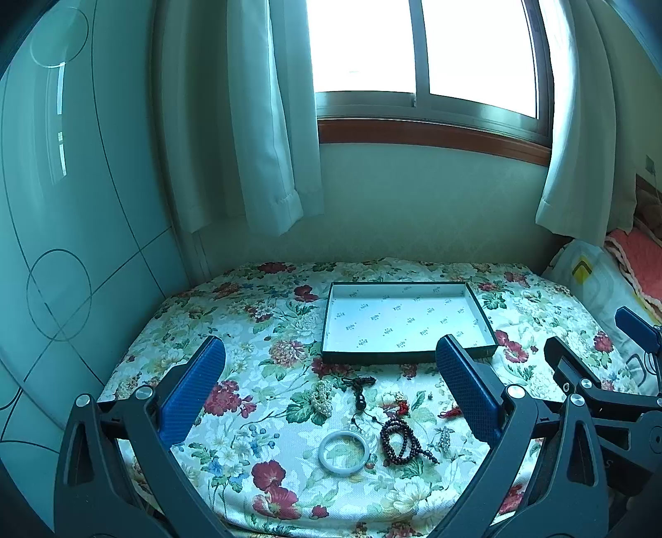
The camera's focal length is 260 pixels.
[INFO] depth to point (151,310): 63.1 centimetres.
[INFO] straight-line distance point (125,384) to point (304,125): 72.0 centimetres.
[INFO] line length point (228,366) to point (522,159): 101.4 centimetres.
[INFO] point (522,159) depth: 61.4 centimetres.
